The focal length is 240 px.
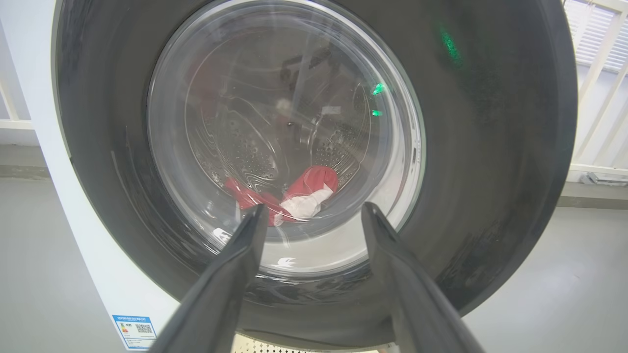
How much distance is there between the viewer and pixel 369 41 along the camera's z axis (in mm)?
271

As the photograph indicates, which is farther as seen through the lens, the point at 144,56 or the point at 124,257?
the point at 124,257

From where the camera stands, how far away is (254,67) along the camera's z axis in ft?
1.01

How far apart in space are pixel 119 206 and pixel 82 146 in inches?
3.29

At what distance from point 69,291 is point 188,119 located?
0.66 meters

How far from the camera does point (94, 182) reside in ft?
0.86

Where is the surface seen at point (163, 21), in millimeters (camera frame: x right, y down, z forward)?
(-155, -155, 238)

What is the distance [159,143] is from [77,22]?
14.3 centimetres

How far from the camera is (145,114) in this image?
283mm

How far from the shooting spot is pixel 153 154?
302 millimetres

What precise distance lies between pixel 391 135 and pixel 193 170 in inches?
11.21

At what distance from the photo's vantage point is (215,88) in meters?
0.31

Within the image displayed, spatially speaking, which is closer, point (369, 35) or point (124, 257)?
point (369, 35)

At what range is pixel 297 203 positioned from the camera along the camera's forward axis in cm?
40.1

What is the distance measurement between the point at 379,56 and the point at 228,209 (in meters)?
0.30

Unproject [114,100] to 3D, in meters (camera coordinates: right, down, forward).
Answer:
(-0.217, -0.077, 0.251)

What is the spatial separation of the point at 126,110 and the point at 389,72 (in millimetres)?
306

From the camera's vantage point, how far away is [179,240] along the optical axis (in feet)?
1.08

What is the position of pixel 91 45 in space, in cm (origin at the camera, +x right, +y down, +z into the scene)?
(-21.5, -12.2, 21.7)

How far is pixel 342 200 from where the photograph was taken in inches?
15.12
